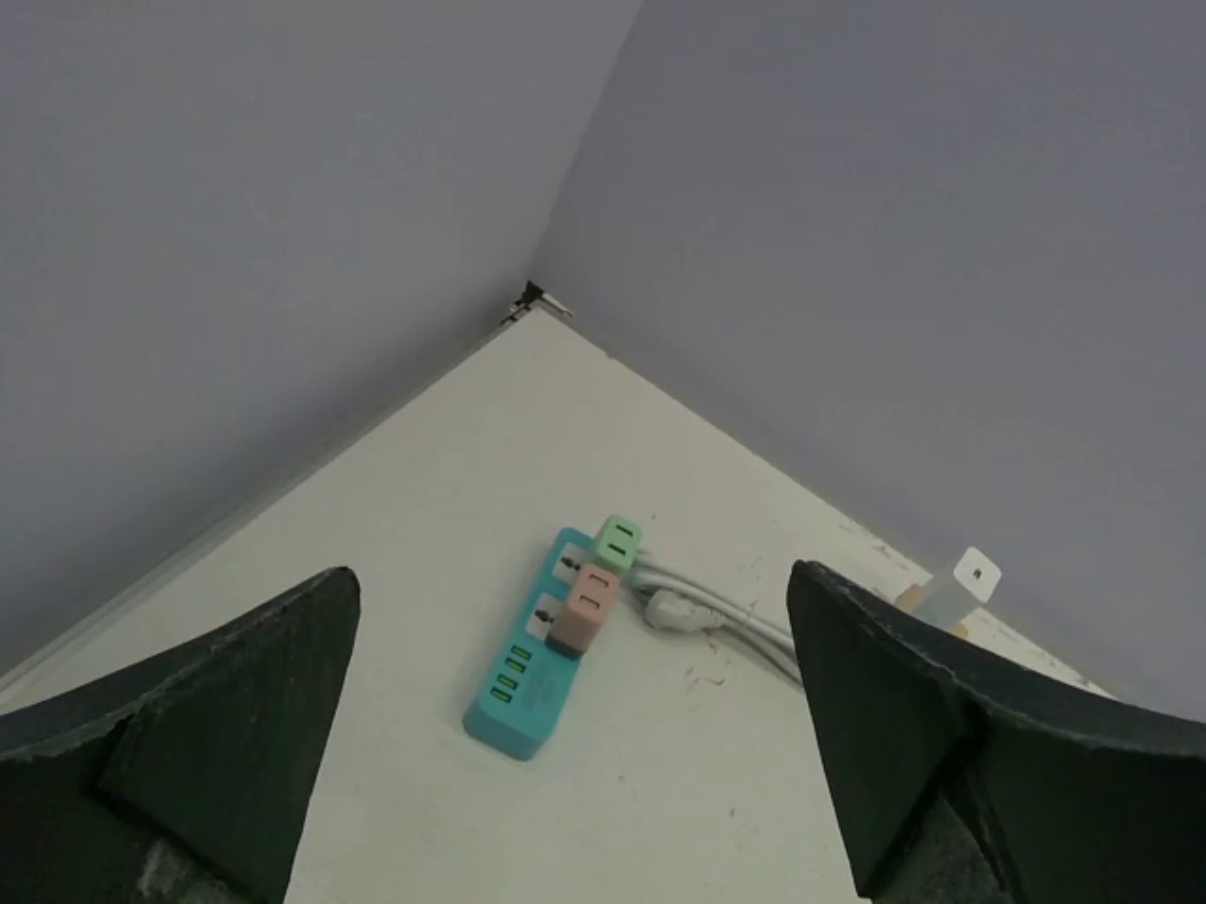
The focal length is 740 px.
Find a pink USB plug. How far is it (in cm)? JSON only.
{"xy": [588, 603], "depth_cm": 43.5}
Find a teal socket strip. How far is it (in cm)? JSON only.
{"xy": [513, 714], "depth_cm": 41.7}
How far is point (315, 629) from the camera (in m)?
0.126
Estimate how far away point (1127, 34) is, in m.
0.486
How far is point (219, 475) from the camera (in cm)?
47.1
